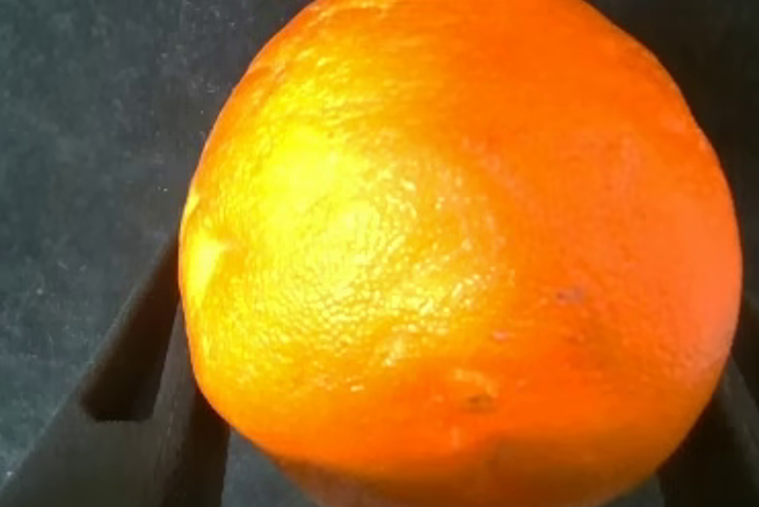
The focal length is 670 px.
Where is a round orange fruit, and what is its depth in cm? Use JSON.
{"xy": [458, 241], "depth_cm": 6.2}
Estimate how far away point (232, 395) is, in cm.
7.2
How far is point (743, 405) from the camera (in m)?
0.078
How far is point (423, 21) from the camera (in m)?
0.072
